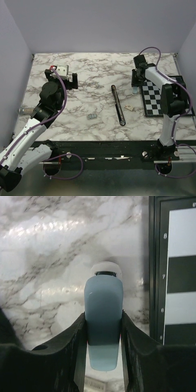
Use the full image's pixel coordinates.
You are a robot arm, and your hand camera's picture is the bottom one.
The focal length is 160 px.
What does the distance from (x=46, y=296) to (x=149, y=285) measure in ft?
0.377

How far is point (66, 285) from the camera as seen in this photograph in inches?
7.07

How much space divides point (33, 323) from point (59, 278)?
73mm

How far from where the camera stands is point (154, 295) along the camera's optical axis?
152 millimetres

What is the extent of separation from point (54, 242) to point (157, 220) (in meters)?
0.098

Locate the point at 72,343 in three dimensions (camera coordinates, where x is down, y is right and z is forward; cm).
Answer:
(2.7, -1.4, 8.8)

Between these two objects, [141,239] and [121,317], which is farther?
[141,239]

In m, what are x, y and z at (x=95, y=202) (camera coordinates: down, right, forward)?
(-0.081, -0.002, 0.142)

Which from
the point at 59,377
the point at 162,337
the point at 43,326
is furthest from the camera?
the point at 43,326

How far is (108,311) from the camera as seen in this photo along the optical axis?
12.1 cm

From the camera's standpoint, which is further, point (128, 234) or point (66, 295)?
point (66, 295)

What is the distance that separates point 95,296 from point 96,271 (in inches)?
1.63

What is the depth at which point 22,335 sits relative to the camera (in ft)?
0.714

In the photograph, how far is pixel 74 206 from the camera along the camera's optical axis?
0.476 feet

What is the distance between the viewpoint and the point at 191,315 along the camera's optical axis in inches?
6.15

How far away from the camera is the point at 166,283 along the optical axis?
145 mm

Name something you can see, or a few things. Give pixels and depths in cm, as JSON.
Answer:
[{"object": "blue tube", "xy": [103, 292], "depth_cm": 11.5}]

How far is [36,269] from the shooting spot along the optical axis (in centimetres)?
17.5
